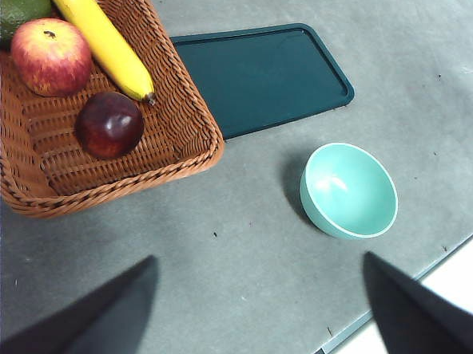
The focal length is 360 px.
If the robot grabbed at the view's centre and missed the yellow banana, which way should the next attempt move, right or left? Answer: left
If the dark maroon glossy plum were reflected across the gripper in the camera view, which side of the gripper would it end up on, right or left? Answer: right
